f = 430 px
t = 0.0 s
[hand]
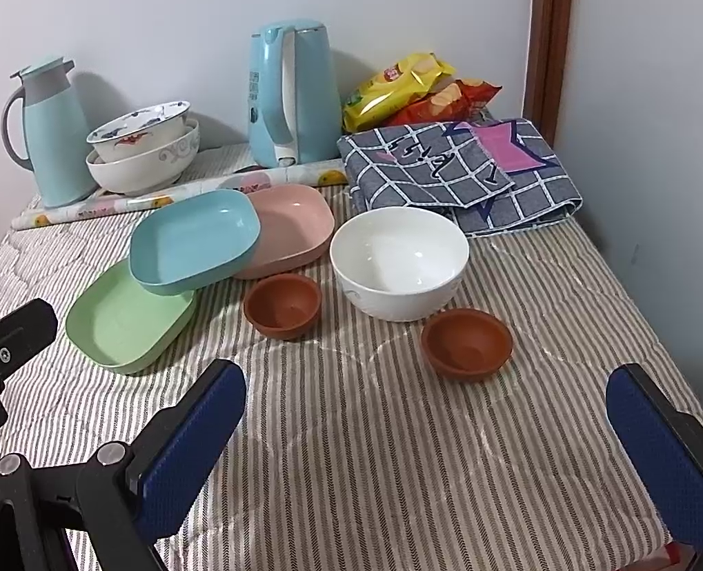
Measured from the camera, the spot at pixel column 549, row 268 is 16in away.
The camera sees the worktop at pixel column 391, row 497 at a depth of 11in.
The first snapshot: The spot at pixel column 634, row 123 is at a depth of 18in.
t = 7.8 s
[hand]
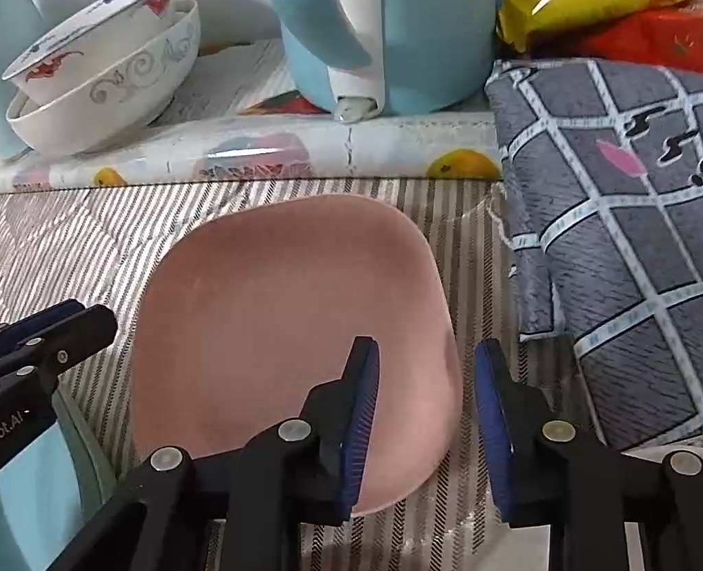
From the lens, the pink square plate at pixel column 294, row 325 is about 7in away.
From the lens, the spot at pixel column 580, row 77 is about 6in away.
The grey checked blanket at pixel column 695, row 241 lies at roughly 5in from the camera.
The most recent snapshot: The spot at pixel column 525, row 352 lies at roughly 7in from the camera.
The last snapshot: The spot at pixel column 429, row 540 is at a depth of 6in.
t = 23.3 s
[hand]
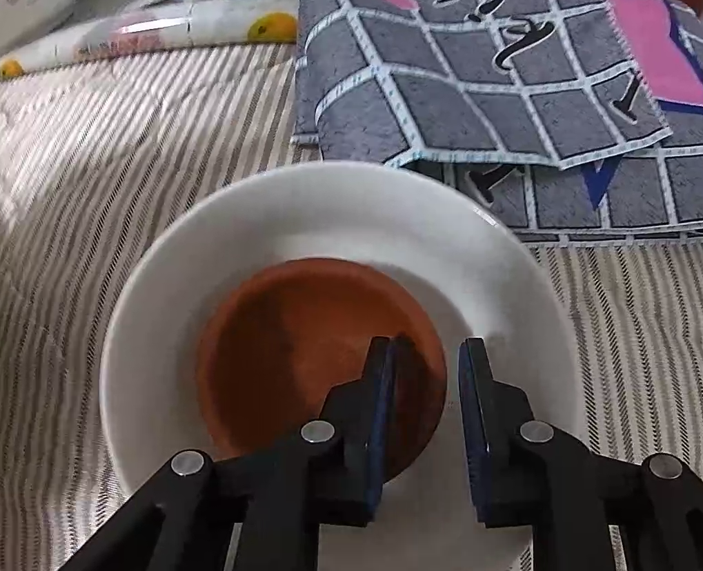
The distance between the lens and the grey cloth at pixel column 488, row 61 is 7in.
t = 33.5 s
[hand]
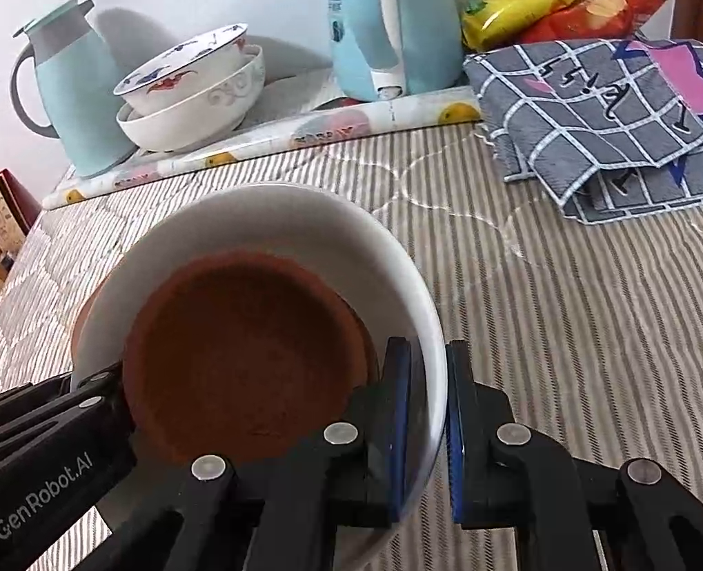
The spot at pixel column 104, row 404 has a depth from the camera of 4in.
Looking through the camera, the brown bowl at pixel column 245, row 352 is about 5in away.
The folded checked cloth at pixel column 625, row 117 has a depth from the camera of 11in.
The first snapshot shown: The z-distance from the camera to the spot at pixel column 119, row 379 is 14in.
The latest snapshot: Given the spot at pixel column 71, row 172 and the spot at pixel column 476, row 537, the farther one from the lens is the spot at pixel column 71, row 172.
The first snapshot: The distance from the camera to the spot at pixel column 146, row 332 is 15in.
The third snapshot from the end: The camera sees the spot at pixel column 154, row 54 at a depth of 10in.
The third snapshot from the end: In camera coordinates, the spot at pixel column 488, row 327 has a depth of 7in.
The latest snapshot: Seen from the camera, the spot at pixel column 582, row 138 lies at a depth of 10in.
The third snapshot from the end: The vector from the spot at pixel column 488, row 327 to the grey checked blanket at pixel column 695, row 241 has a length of 4in.
